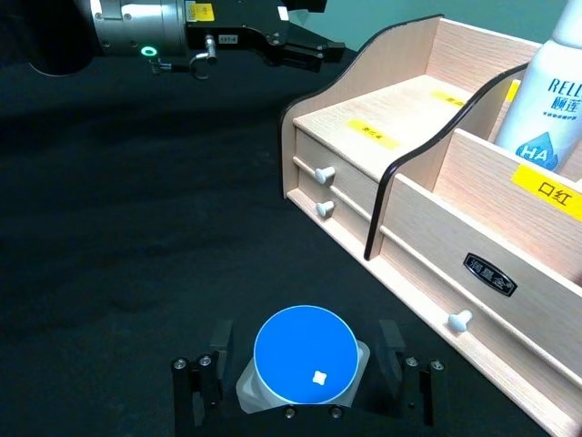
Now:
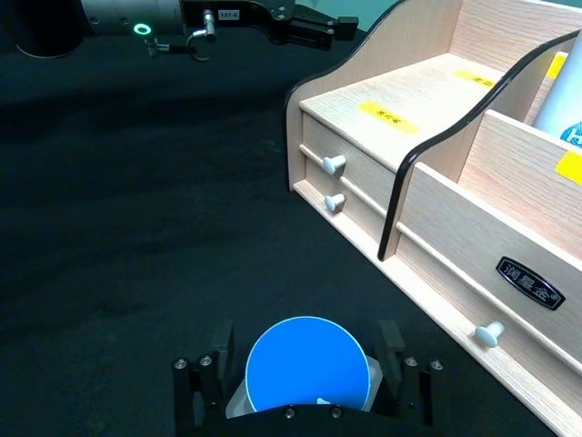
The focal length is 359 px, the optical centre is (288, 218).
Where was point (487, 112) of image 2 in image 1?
[456, 130]
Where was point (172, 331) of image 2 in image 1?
[181, 325]
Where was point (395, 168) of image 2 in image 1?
[378, 179]
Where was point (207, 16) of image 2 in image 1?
[209, 41]
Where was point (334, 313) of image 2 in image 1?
[327, 305]
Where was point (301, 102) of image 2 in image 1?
[295, 119]
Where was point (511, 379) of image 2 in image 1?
[478, 359]
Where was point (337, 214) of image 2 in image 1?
[328, 219]
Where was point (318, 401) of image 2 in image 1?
[316, 376]
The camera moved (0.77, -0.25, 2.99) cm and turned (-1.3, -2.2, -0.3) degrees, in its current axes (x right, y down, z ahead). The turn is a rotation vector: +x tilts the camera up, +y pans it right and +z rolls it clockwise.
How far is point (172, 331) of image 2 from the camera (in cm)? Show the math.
In image 1: (181, 325)
Lens distortion: small
Corrected for the turn = (181, 325) rotated by (1.3, 2.2, 0.3) degrees = (196, 315)
Parallax in x = 196 - 172 = 24 px
Pixels from centre = 196 - 288 = -92 px
Depth = (focal length · move right - pixels from centre · move ahead) / parallax = (359 · 0.77 - (-92) · 2.99) / 24 = (276.43 - (-275.08)) / 24 = 551.51 / 24 = 23.0 cm
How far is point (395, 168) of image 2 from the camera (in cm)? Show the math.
In image 1: (378, 179)
Lens distortion: small
Corrected for the turn = (378, 179) rotated by (1.3, 2.2, 0.3) degrees = (393, 171)
Parallax in y = 171 - 168 = 3 px, too small to triangulate
Depth ≈ 21.2 cm
